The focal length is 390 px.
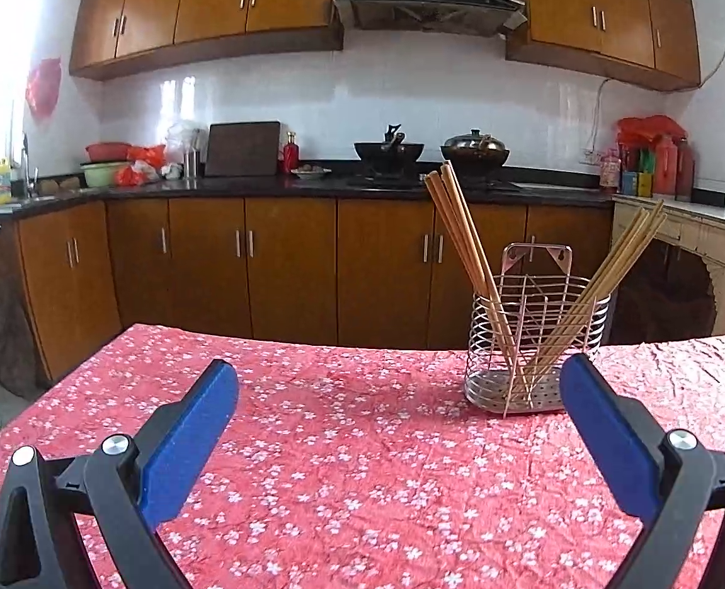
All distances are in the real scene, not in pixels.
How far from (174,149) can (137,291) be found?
31.90 inches

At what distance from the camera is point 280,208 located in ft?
4.82

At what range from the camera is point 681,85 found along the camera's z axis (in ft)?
4.55

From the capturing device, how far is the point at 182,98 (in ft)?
6.16

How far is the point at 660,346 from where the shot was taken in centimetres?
48.3

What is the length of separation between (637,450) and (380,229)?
143.7cm

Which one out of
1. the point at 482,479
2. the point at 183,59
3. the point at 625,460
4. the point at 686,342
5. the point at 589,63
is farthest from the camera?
the point at 183,59

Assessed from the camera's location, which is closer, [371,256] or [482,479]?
[482,479]

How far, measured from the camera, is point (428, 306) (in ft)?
5.16

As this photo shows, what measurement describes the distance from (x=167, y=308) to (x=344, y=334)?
2.774 ft

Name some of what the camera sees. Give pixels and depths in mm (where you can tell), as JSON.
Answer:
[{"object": "red flowered cloth", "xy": [370, 470], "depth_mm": 311}, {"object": "wire metal utensil holder", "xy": [537, 344]}]

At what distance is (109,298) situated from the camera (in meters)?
1.62

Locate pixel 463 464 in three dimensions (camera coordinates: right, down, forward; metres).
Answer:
(0.085, 0.153, 0.313)

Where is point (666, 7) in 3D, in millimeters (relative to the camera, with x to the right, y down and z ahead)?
(1597, -1486, 1144)

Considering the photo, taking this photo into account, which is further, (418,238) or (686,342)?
(418,238)

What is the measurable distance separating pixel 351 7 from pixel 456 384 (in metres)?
1.69

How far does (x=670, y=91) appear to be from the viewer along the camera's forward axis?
1.54 metres

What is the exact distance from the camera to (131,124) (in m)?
1.94
